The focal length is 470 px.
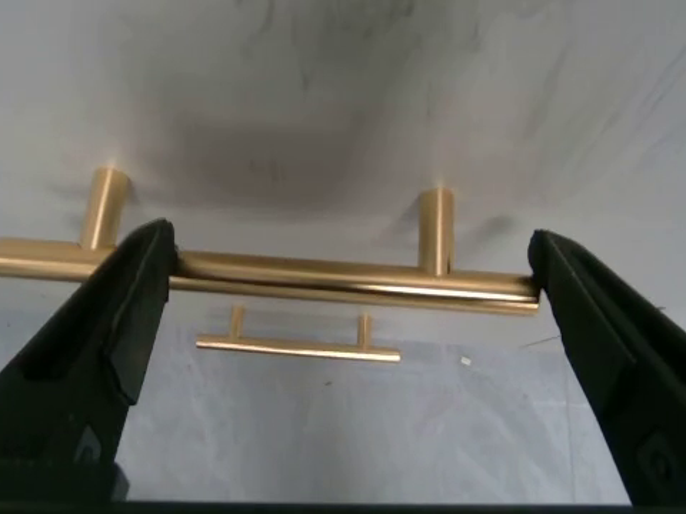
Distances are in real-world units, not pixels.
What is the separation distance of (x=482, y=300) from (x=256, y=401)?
0.400 metres

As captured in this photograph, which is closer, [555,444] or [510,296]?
[510,296]

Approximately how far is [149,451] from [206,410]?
2.77 inches

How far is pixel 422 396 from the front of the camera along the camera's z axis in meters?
0.494

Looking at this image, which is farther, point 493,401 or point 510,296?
point 493,401

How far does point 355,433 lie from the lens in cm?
48.3

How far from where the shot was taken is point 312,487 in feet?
1.538

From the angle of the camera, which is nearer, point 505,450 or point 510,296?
point 510,296

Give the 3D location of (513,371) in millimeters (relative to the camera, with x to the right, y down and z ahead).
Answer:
(180, 122, 505)

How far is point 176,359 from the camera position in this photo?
49.8 centimetres

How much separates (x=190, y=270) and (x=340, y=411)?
39.2 cm

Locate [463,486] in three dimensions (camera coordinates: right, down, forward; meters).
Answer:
(0.120, 0.229, 0.473)

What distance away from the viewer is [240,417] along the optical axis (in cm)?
48.4

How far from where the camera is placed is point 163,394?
0.488 metres

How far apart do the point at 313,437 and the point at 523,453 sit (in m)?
0.214

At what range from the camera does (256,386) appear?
492mm

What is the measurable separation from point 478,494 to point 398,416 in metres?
0.106

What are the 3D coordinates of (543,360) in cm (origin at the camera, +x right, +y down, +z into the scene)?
(21.2, 11.0, 50.8)

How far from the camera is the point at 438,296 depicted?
13.7cm

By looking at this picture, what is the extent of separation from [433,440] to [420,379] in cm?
6.2

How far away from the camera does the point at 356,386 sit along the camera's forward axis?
495 mm
